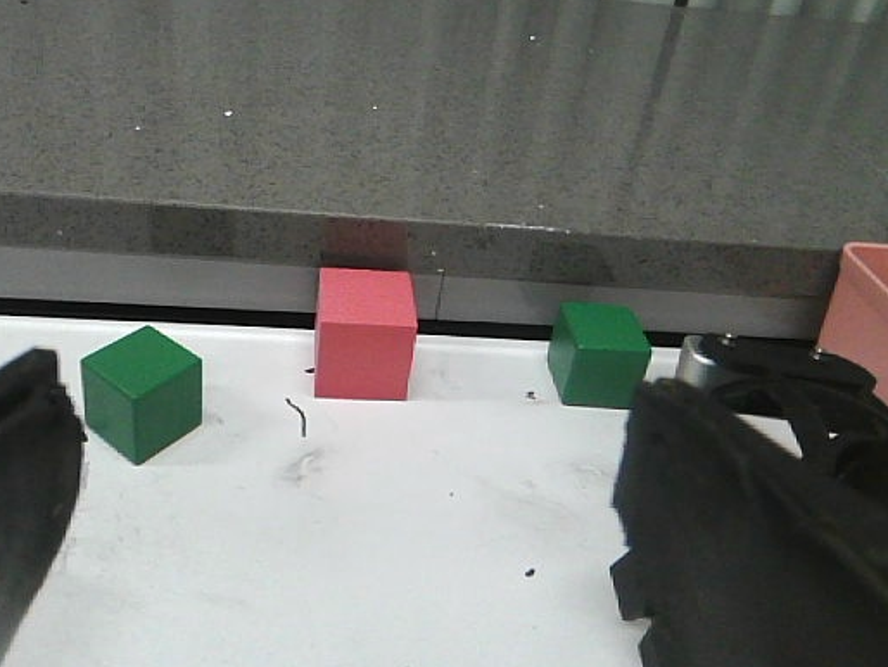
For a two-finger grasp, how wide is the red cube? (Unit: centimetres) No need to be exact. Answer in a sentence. The physical width of the red cube comes out to 6 cm.
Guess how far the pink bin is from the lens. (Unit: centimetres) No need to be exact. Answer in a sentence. The pink bin sits 53 cm from the camera.
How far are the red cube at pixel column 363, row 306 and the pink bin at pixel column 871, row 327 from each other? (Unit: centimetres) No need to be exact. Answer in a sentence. A string stretched from the red cube at pixel column 363, row 306 to the pink bin at pixel column 871, row 327 would measure 32 cm.
